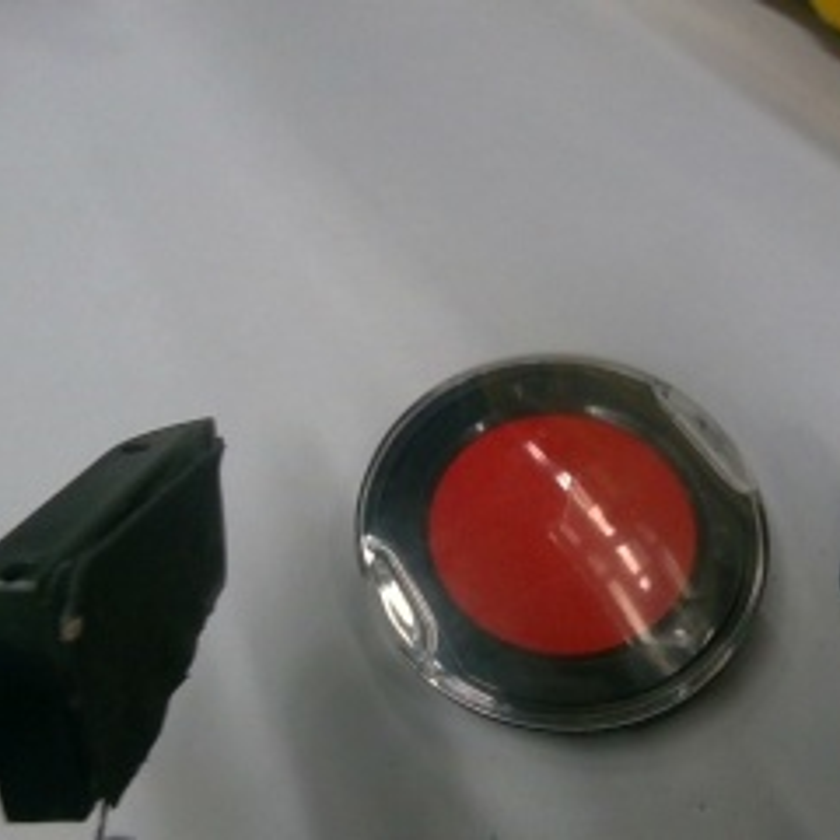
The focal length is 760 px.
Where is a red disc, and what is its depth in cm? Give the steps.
Location: (565, 547)
Edge pixels: (432, 533), (694, 533)
Apparent span = 694 − 432 = 262 px
True span ≈ 3.9 cm
Distance = focal length × true span / apparent span = 760 × 3.9 / 262 = 11.3 cm
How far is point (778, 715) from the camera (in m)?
0.105
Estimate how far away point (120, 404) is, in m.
0.143
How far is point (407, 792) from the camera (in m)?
0.102
